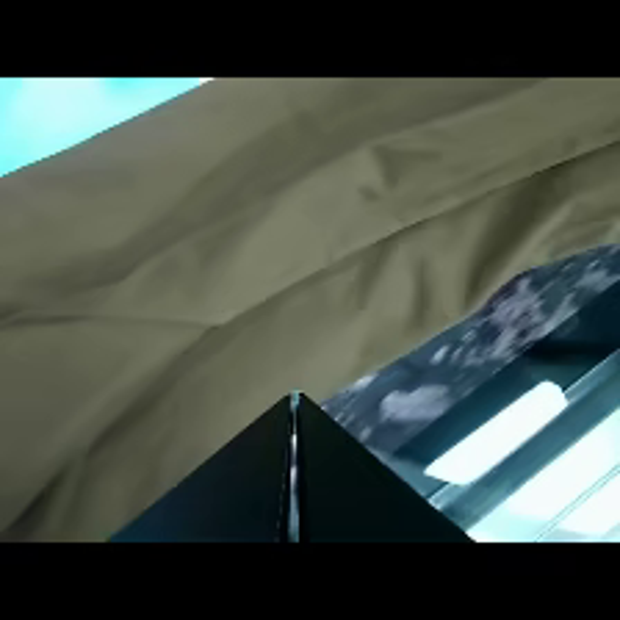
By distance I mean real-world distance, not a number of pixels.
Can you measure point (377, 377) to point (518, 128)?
15.1 cm
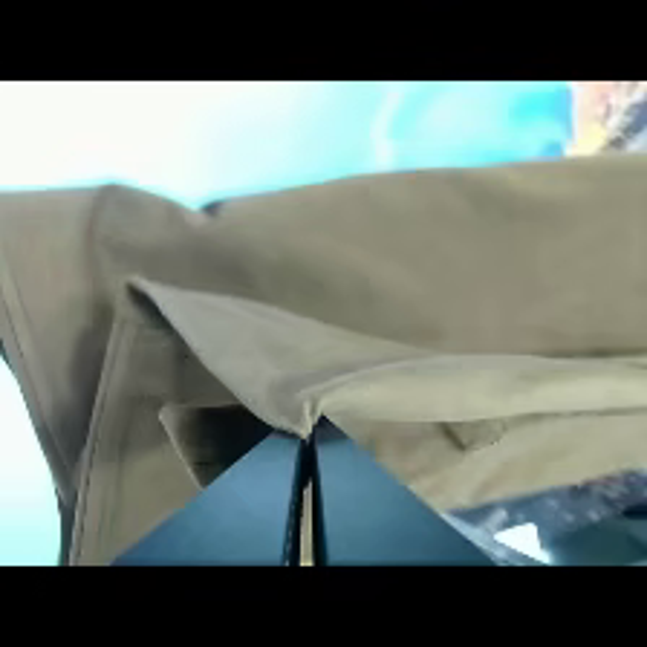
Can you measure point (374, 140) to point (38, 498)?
22.9 cm
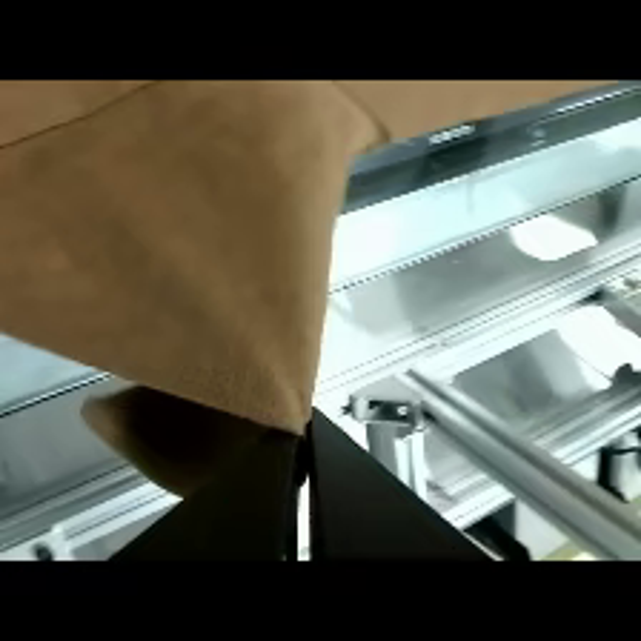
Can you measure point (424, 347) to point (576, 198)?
12.7 cm
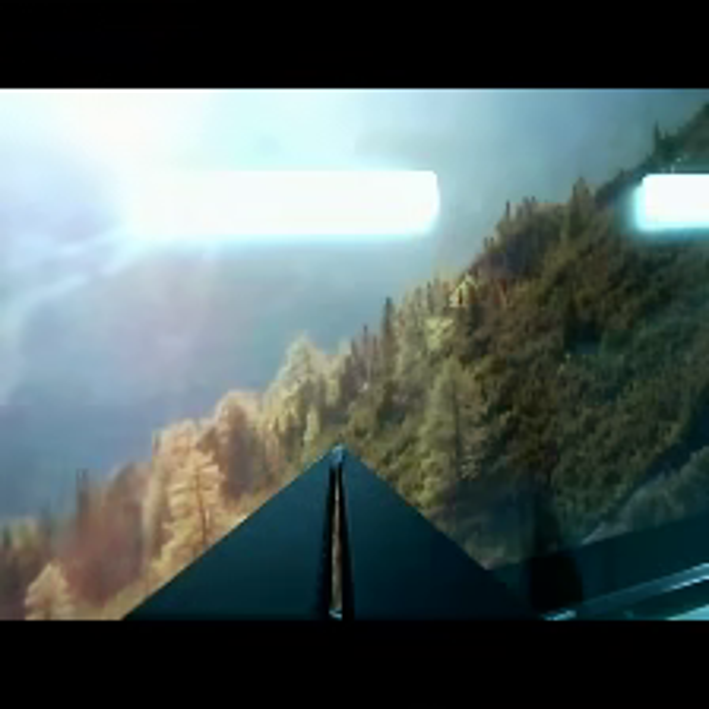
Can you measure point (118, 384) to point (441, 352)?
19.7 cm
